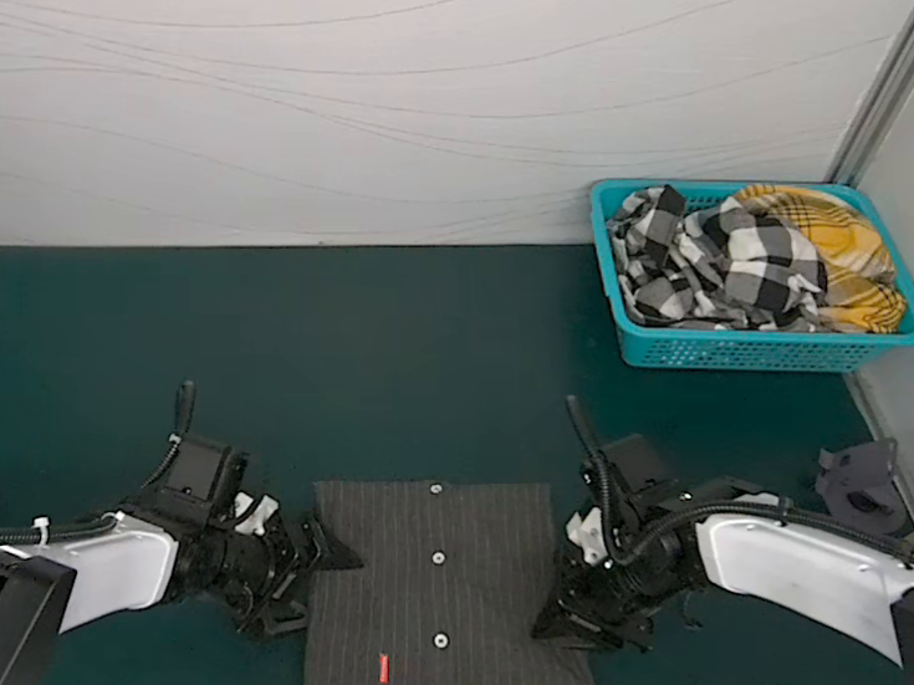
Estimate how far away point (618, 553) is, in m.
0.781
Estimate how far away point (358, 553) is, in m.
0.928
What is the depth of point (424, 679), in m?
0.840
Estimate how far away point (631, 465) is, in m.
0.765
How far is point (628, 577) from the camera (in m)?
0.765
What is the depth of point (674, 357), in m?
1.084
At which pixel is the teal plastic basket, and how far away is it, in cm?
(643, 347), 107.0 cm
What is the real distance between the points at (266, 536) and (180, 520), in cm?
10.1
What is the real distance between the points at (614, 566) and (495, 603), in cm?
15.1
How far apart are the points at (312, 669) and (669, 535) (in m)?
0.358
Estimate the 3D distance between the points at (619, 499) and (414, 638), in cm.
24.1
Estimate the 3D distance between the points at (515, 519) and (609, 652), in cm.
17.0
